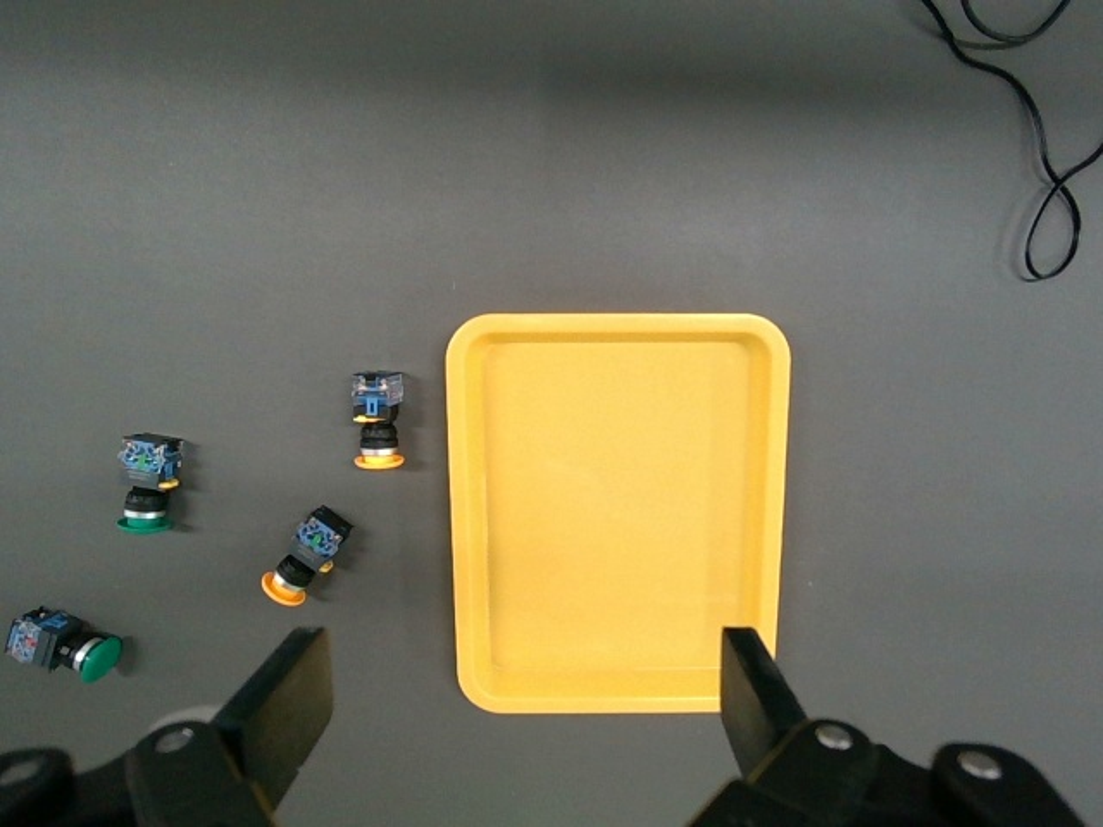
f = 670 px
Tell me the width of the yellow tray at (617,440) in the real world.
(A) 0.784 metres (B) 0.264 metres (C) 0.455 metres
B

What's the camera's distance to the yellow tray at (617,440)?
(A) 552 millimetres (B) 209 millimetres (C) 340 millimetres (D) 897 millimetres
A

